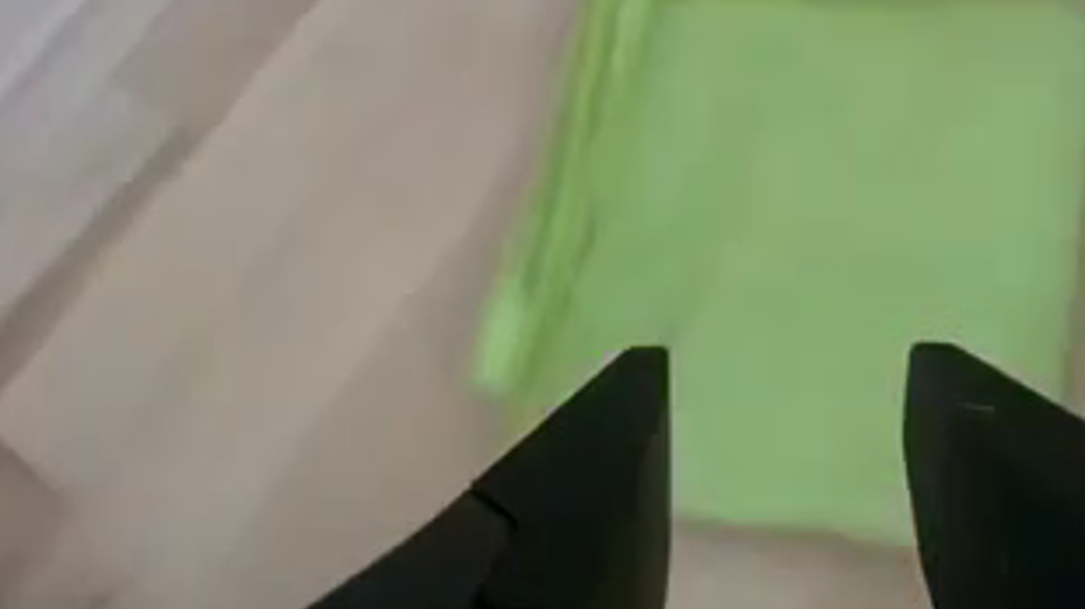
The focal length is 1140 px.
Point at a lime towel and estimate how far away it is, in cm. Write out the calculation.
Pixel: (817, 232)
Edges: (530, 217), (1079, 283)
Size in pixels = √((1079 − 530)² + (283 − 217)²) = 553 px
Physical size ≈ 15.2 cm
Distance = focal length × physical size ÷ size in pixels = 1140 × 15.2 ÷ 553 = 31.3 cm
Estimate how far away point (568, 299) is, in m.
0.322
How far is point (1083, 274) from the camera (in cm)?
30.0
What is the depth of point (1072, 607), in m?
0.069
